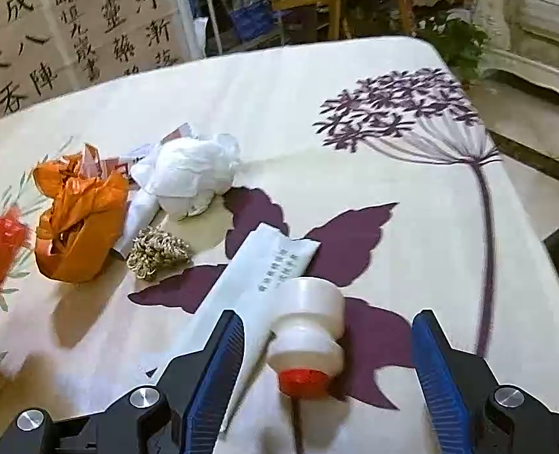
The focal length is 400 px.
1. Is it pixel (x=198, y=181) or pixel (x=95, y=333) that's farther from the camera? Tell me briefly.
Pixel (x=198, y=181) is the more distant one.
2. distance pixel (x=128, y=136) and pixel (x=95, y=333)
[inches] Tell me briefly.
Somewhere around 7 inches.
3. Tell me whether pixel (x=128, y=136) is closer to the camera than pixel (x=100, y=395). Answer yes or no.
no
